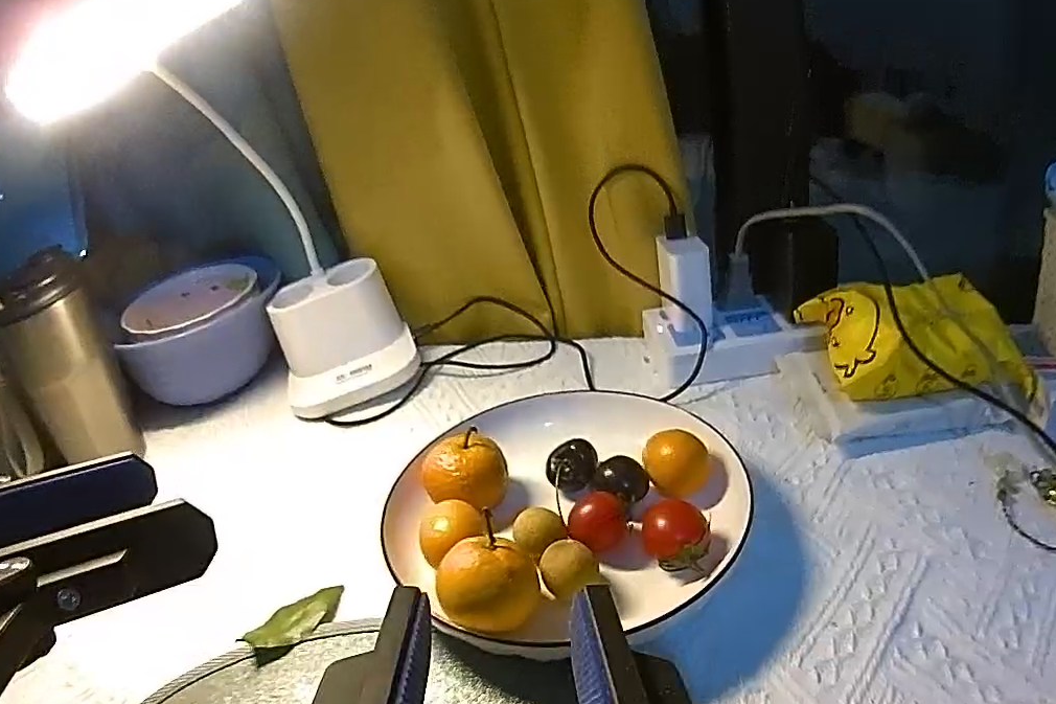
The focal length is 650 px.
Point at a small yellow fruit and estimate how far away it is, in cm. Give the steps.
Position in the image: (446, 523)
Edges: (420, 546), (476, 507)
Size in pixels = √((476 - 420)² + (546 - 507)²) = 68 px
Actual size ≈ 3.2 cm
Depth = focal length · actual size / size in pixels = 650 · 3.2 / 68 = 30.6 cm
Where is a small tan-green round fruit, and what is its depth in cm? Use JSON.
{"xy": [540, 527], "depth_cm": 29.5}
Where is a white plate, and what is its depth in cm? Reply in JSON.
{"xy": [615, 424], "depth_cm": 36.0}
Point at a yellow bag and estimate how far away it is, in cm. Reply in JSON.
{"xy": [871, 362], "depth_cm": 31.7}
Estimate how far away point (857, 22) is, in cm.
35.2
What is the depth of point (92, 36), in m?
0.24
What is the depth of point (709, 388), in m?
0.40
